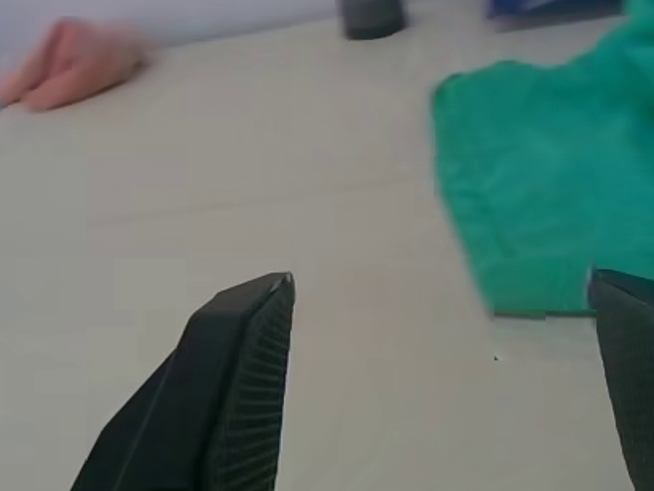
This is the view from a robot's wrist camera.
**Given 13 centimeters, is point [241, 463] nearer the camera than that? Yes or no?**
Yes.

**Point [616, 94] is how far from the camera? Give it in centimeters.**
About 31.1 centimeters.

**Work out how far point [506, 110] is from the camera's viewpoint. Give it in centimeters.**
About 33.9 centimeters.

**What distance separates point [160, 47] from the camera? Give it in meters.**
About 0.684 meters.

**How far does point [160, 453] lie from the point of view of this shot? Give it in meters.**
About 0.064 meters.

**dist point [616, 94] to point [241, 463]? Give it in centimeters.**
About 30.5 centimeters.

